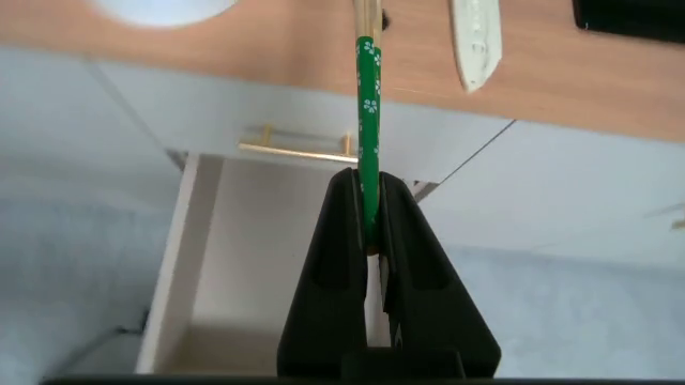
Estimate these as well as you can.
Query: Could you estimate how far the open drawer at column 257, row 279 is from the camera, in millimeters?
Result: 625
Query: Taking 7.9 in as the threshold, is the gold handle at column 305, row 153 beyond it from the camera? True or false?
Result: true
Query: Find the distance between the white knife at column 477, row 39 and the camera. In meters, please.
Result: 0.327
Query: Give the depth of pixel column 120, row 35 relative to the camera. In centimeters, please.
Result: 28.8
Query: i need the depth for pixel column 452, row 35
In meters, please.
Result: 0.336
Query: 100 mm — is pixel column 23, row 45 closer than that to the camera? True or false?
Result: false
